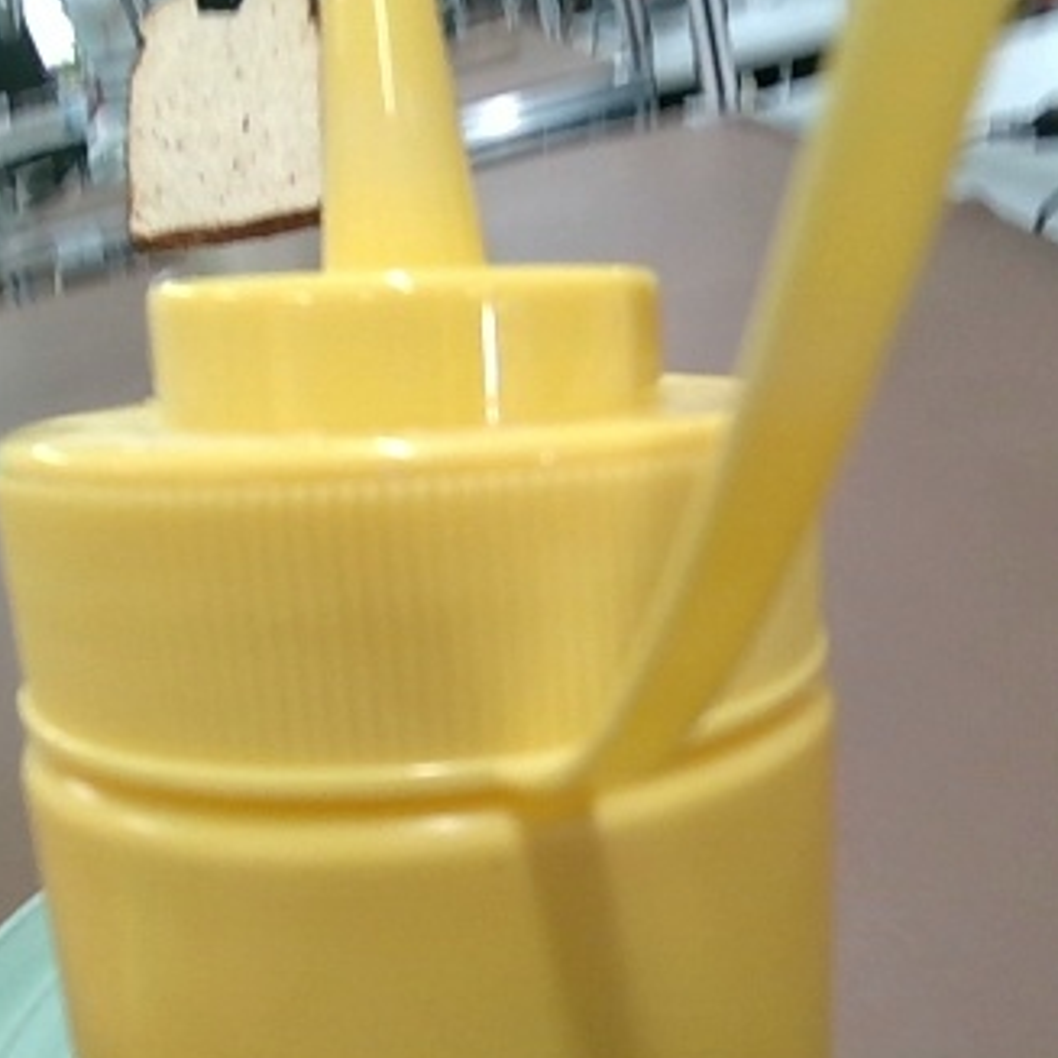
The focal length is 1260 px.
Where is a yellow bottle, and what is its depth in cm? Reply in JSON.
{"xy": [451, 1046], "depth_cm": 7.8}
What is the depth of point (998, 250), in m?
0.82
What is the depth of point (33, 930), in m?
0.39
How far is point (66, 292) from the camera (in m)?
1.54
